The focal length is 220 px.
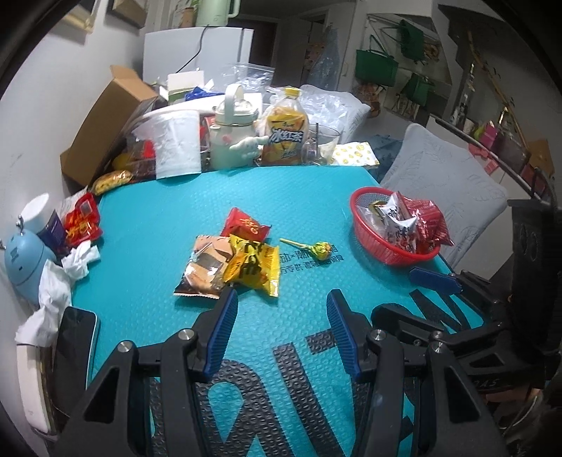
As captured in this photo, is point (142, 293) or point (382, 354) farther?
point (142, 293)

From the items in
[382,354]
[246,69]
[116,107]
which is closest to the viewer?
[382,354]

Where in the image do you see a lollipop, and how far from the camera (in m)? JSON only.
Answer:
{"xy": [321, 250], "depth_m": 0.297}

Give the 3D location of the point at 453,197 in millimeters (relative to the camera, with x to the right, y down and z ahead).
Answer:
(554, -131, 515)

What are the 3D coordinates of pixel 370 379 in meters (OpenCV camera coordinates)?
(0.033, 0.052, 0.062)

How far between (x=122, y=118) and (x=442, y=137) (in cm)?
191.1

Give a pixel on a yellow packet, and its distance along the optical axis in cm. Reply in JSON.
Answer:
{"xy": [255, 265], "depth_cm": 24.1}

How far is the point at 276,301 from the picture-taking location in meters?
0.25

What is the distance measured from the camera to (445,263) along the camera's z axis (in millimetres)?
356

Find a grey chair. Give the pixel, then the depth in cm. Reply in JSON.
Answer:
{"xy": [446, 183], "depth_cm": 53.5}

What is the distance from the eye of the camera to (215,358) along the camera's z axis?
7.3 cm

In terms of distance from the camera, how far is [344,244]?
343 mm

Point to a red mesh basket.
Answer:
(365, 225)

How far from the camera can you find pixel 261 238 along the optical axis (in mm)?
301

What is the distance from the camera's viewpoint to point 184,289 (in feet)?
0.73

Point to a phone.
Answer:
[72, 355]

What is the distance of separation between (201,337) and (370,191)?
383 millimetres

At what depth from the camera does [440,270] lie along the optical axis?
328 millimetres

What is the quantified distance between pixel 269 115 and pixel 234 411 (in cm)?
49.3

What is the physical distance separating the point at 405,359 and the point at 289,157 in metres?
0.47

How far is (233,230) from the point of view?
0.29 meters

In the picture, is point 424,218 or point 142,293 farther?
point 424,218

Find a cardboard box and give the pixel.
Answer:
[105,127]
